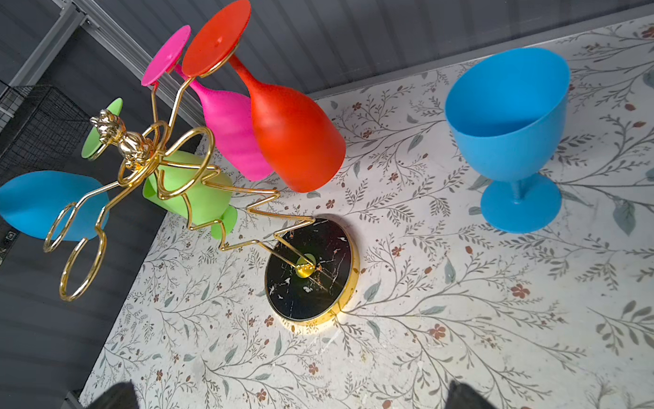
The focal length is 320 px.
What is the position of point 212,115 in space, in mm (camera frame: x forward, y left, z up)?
(362, 135, 97)

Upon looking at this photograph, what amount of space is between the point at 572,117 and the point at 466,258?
19.8 centimetres

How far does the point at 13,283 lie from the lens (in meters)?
0.574

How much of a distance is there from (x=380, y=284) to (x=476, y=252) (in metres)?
0.117

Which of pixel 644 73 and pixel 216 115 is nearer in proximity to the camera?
pixel 216 115

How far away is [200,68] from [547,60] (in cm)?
27.4

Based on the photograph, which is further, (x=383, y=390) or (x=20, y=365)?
(x=20, y=365)

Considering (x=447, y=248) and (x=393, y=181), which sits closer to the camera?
(x=447, y=248)

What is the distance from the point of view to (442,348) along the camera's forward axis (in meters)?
0.353

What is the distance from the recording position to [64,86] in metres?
0.653

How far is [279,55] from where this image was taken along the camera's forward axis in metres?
0.677

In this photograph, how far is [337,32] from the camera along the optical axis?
0.597 meters

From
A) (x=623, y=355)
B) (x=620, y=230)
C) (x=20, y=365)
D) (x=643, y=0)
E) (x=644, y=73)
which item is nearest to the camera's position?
(x=623, y=355)

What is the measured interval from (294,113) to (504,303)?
0.281 m

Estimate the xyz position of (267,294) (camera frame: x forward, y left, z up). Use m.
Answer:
(0.480, 0.095, -0.131)

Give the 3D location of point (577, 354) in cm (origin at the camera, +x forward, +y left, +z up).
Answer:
(30.3, -21.8, -12.5)

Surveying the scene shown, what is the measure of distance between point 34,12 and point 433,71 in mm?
802

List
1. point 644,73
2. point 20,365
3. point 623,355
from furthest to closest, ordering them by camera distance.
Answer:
point 20,365 → point 644,73 → point 623,355

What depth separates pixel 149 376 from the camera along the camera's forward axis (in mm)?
546

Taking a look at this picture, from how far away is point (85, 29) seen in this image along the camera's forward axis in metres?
0.688

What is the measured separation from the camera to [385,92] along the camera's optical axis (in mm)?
591

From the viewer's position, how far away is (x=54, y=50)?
24.51 inches

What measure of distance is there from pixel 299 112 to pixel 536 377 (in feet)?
1.042
